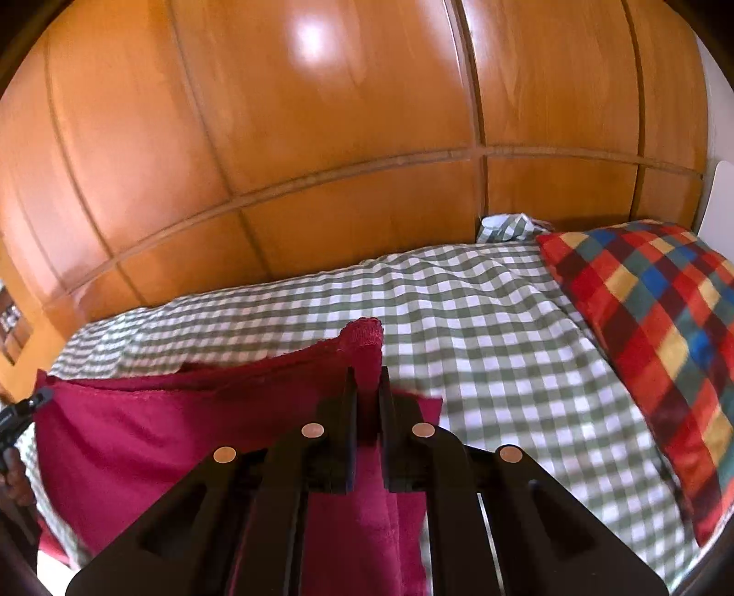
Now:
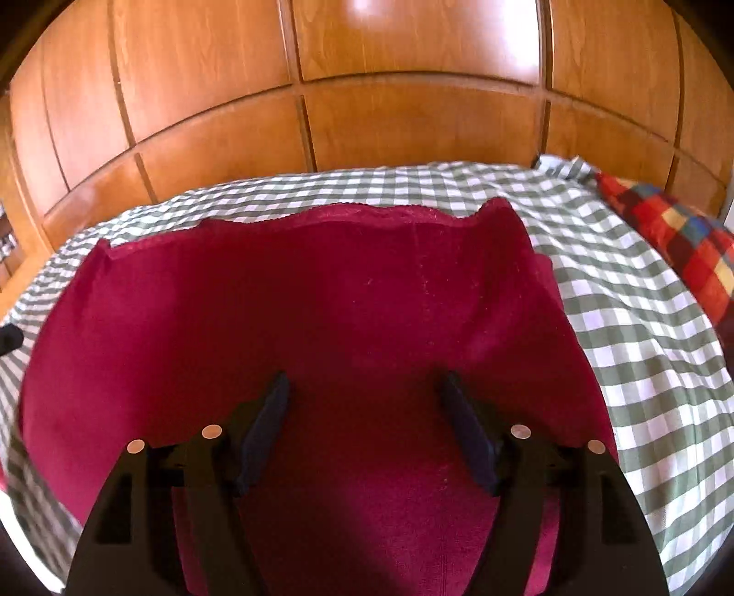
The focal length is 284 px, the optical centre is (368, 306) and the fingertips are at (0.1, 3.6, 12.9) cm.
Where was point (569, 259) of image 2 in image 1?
[471, 385]
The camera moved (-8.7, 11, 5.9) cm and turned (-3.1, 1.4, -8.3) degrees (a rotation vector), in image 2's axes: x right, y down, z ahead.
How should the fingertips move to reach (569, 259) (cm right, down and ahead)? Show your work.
In image 1: (471, 385)
Lens distortion: too large to triangulate
Estimated depth ~ 18.8 cm
Right of the camera ~ 16.5 cm
Down from the camera ~ -3.8 cm
Offset = (right, down, depth) - fingertips = (16.5, -3.8, 18.8) - (0.1, 3.6, 12.9) = (16.4, -7.4, 5.9) cm
Between the fingers? no
